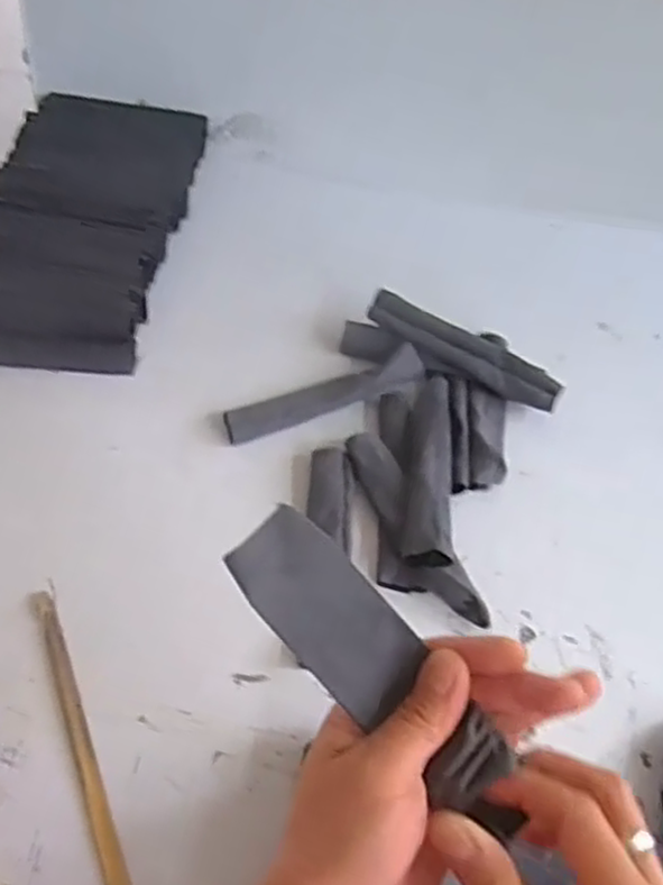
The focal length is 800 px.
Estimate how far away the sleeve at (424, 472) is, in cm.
66.0
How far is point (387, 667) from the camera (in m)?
0.33
